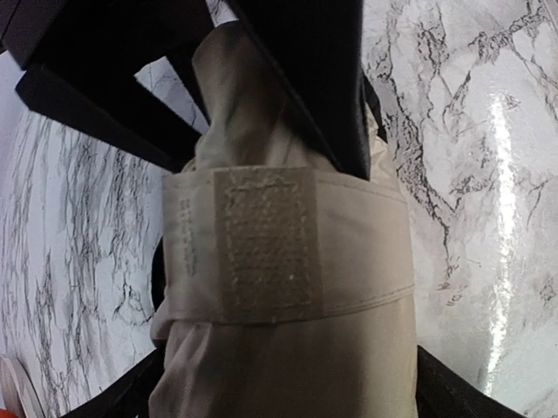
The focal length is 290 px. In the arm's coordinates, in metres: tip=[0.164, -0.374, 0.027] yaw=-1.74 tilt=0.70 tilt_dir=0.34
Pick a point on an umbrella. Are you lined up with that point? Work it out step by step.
Umbrella: pixel (288, 349)
Going straight down, the gripper lands at: (307, 351)
Gap right in the picture ≈ 0.017 m (measured parallel to the ground, though from here the point appears left of the landing spot)
Gap up in the picture ≈ 0.019 m
Picture right, in the arm's axes = (cos(yaw), sin(yaw)) = (cos(-1.74), sin(-1.74)) = (-0.168, -0.986)
Picture up, in the arm's axes = (-sin(yaw), cos(yaw)) = (0.986, -0.168)
Move = gap right × picture right + gap up × picture up = 0.017 × (-0.168, -0.986) + 0.019 × (0.986, -0.168) = (0.016, -0.020) m
New position = tip + move = (0.164, -0.374) + (0.016, -0.020) = (0.180, -0.394) m
Distance to move = √(0.016² + (-0.020)²) = 0.026 m
Lined up (within 0.02 m)? 0.026 ≥ 0.02, so no
